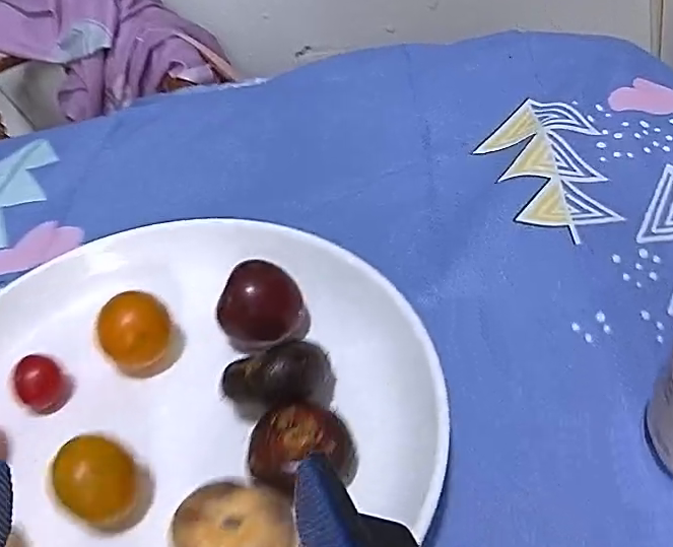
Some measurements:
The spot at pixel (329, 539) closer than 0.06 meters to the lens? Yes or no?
no
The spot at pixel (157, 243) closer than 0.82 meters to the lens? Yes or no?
yes
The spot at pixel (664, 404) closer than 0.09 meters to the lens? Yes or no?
no
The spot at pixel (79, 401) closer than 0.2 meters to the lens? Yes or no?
no
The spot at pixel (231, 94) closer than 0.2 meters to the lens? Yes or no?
no
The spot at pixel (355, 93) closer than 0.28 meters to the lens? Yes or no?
no
